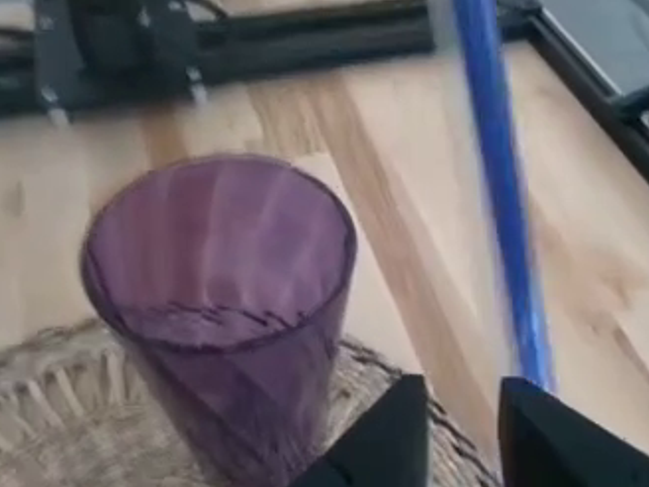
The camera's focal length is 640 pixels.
Q1. my fingertips and the purple tumbler at <218, 252>, less than 9 inches apart?
[A] No
[B] Yes
A1. [B] Yes

